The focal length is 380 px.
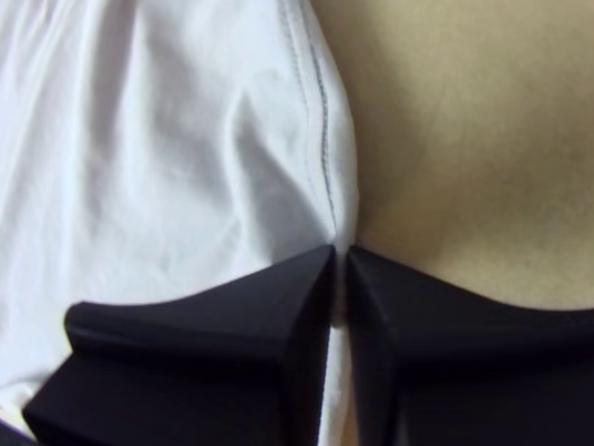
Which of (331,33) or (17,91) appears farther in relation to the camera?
(17,91)

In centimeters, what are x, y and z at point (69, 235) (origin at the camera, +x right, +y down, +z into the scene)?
(-11.3, 1.1, 16.5)

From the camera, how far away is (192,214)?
0.452ft

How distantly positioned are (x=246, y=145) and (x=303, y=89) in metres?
0.027

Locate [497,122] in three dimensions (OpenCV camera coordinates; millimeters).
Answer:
(66, -31, 110)

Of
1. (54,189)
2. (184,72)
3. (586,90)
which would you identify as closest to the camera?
(586,90)

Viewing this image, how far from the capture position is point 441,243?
11.7cm

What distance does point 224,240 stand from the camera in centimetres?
13.5

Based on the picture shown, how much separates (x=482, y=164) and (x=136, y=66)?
0.141m

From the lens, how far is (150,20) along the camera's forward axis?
0.462 feet

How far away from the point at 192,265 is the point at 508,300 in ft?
0.368

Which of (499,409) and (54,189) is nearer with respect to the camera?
(499,409)

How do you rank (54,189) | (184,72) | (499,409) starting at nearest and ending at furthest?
(499,409)
(184,72)
(54,189)

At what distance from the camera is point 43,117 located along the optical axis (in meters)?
0.176

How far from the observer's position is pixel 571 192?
0.102m

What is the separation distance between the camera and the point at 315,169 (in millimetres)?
120

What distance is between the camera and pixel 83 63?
0.146 meters

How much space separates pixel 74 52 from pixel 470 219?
0.676ft

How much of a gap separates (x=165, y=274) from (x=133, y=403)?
112mm

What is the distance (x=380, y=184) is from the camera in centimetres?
12.3

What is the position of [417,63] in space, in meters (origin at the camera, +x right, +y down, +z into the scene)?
(0.041, -0.054, 0.117)

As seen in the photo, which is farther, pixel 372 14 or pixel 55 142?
pixel 55 142

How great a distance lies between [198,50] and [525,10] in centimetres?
12.7
